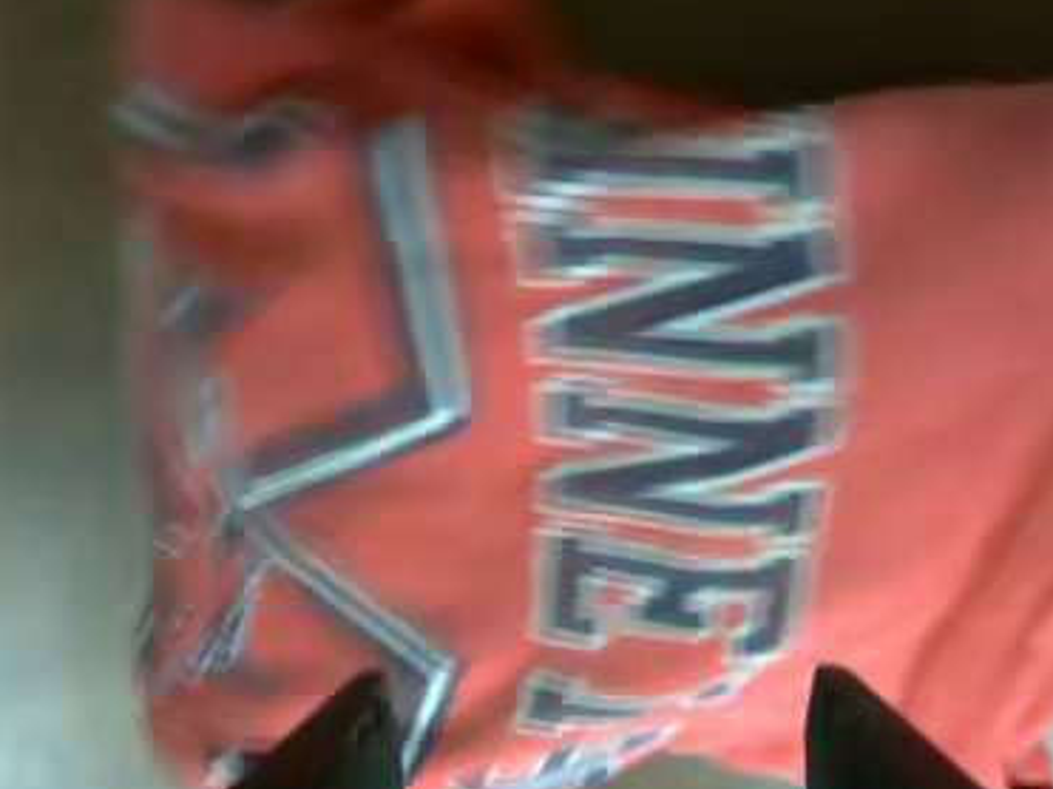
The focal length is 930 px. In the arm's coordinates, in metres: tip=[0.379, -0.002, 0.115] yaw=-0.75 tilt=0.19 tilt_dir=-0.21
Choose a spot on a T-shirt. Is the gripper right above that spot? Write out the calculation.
T-shirt: pixel (892, 305)
Spot straight below the gripper: (550, 494)
Offset right in the picture ≈ 0.051 m
Offset up in the picture ≈ 0.029 m
Picture right, in the arm's axes = (cos(yaw), sin(yaw)) = (cos(-0.75), sin(-0.75)) = (0.732, -0.682)
Picture up, in the arm's axes = (-sin(yaw), cos(yaw)) = (0.682, 0.732)
Move = offset right × picture right + offset up × picture up = 0.051 × (0.732, -0.682) + 0.029 × (0.682, 0.732) = (0.057, -0.014) m
Target = tip + move = (0.379, -0.002) + (0.057, -0.014) = (0.436, -0.016) m
Length of the move = √(0.057² + (-0.014)²) = 0.059 m
Lined up (within 0.02 m)? 0.059 ≥ 0.02, so no
